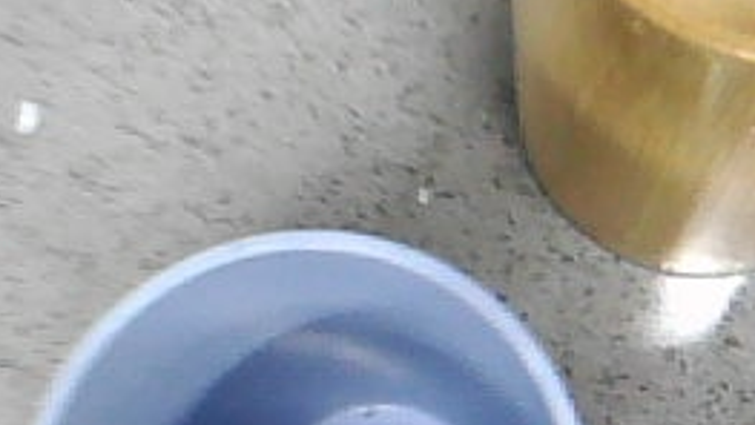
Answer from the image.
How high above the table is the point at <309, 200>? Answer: 0.0 centimeters
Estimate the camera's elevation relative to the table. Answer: 29.5 centimeters
